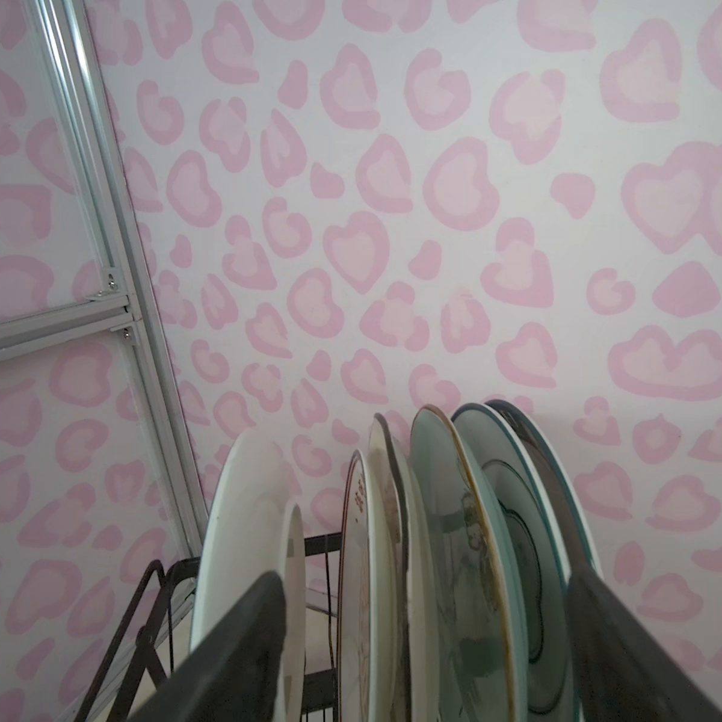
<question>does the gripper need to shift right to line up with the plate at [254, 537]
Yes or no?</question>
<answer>no</answer>
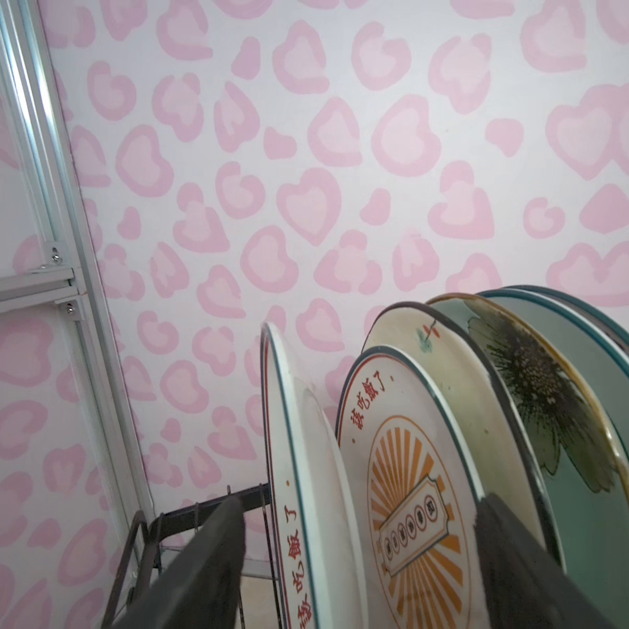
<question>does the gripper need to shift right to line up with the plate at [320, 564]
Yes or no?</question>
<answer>no</answer>
